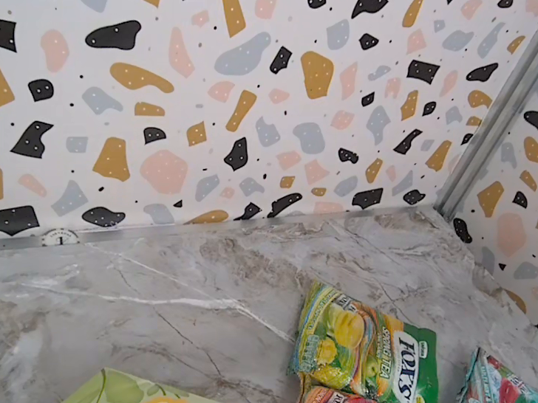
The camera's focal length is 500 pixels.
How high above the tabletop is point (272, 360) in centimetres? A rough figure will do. 0
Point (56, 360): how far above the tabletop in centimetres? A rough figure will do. 0
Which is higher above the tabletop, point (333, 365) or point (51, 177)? point (51, 177)
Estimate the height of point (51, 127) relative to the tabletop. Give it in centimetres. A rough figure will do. 11
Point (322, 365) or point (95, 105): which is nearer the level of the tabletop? point (322, 365)
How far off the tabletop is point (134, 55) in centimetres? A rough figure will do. 18
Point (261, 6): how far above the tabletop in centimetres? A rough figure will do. 24
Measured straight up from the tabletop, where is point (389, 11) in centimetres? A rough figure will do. 26
